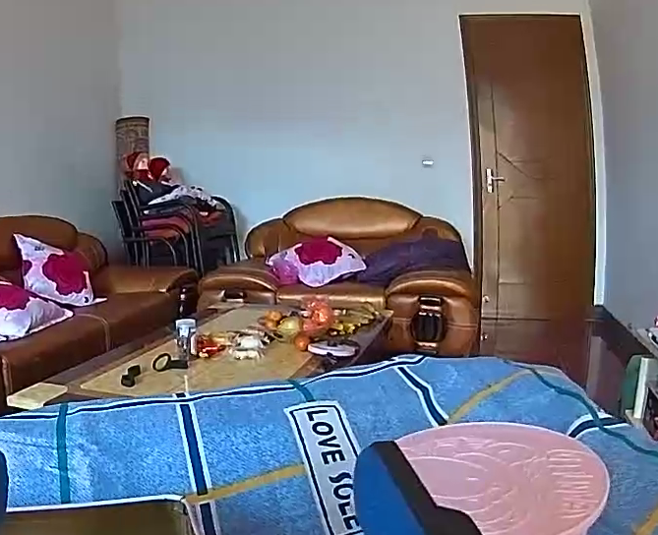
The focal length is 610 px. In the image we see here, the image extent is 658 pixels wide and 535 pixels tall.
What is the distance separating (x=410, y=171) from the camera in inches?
162.63

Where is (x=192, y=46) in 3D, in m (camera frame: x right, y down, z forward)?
(-0.968, -1.678, 4.280)

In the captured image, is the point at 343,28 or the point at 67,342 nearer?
the point at 67,342

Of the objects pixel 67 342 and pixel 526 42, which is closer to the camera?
pixel 67 342

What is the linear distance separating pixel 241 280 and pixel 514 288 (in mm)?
1966

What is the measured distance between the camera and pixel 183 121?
14.243 ft

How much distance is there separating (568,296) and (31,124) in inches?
148.45

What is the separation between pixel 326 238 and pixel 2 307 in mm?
1991

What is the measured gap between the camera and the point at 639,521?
0.791 feet

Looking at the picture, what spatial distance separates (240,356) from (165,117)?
3.111 metres

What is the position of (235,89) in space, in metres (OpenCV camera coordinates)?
(-0.643, -1.307, 4.262)

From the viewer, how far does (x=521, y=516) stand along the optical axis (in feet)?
0.637

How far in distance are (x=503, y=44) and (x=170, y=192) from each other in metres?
2.546

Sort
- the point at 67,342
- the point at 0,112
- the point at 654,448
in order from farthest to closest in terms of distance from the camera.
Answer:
the point at 0,112 → the point at 67,342 → the point at 654,448

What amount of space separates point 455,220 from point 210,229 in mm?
1674

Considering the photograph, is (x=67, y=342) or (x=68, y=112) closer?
(x=67, y=342)

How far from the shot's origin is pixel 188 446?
0.332 meters

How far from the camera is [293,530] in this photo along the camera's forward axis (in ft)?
0.989

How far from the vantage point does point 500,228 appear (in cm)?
410.6

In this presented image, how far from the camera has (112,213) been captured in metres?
4.190

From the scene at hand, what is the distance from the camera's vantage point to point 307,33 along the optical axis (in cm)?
414.7

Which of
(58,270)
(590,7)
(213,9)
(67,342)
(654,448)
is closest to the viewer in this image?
(654,448)

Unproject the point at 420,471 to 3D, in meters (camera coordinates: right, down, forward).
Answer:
(0.040, 0.080, 0.233)
